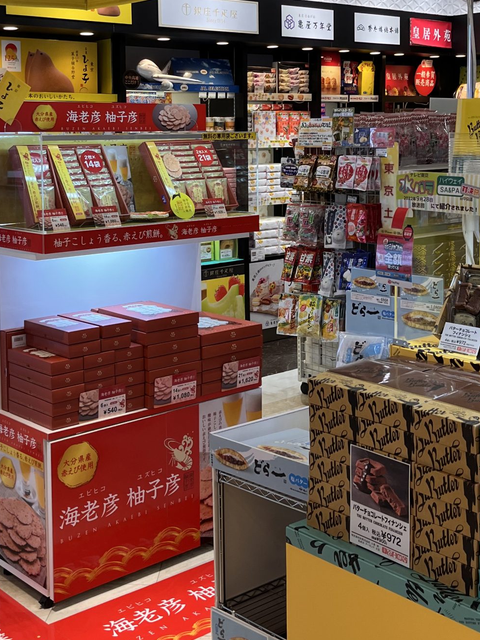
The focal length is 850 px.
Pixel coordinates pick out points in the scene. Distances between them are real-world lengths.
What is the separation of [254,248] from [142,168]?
168 inches

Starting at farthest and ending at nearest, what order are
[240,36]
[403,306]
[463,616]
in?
1. [240,36]
2. [403,306]
3. [463,616]

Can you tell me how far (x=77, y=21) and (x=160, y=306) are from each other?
128 inches

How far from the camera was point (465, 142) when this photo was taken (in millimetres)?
2208

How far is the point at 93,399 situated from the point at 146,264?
2.78 feet

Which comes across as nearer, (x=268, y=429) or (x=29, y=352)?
(x=268, y=429)

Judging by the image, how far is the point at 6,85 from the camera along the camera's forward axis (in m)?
3.23

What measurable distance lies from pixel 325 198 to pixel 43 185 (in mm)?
2835

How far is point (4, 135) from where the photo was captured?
3.27 m

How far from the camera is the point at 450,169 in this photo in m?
2.25

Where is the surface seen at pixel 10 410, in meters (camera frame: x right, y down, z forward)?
(-0.93, 0.36, 3.48)

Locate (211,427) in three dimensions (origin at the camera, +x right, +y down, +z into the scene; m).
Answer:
(-0.13, 0.47, 3.87)

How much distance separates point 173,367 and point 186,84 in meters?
4.30

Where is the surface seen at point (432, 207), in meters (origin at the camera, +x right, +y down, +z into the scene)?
(0.53, -0.31, 2.36)

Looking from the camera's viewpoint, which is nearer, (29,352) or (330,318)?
(29,352)

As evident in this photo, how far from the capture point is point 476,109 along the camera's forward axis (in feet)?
7.14

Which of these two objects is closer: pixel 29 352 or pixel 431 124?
pixel 29 352

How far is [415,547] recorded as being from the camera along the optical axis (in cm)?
173

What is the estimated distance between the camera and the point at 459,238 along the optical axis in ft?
8.67

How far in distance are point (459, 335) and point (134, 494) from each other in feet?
6.40

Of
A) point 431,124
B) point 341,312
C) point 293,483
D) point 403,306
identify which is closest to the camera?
point 293,483

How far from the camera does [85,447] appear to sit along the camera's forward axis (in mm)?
3352

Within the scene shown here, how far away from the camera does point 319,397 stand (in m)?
1.83
